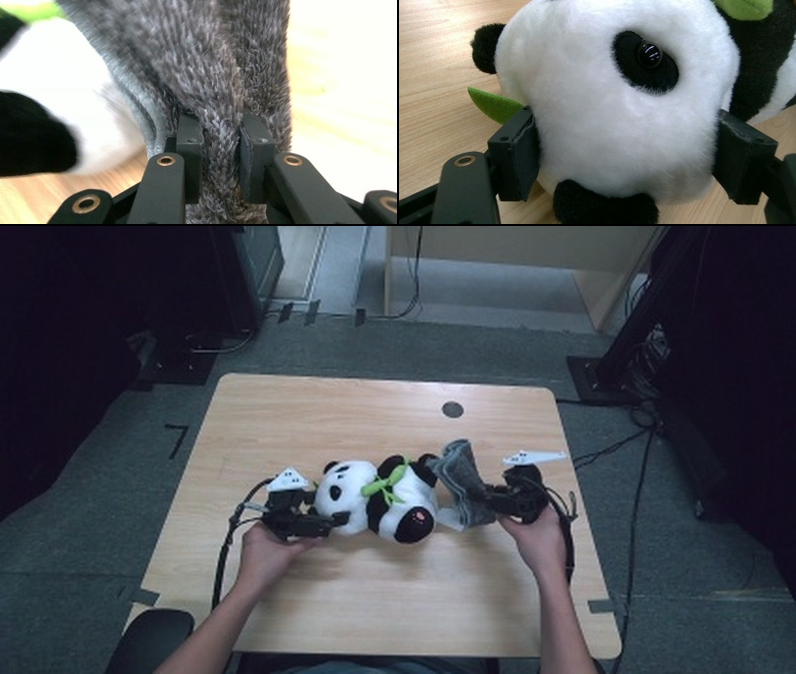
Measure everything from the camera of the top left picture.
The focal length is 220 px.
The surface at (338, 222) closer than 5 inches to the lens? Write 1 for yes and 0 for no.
1
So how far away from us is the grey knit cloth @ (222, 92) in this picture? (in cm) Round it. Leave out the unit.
9
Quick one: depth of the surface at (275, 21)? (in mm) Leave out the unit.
97
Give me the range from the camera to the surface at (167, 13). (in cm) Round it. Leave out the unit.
9
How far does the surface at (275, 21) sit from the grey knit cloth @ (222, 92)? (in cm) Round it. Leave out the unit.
4
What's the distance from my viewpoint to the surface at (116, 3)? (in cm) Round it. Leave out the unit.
9
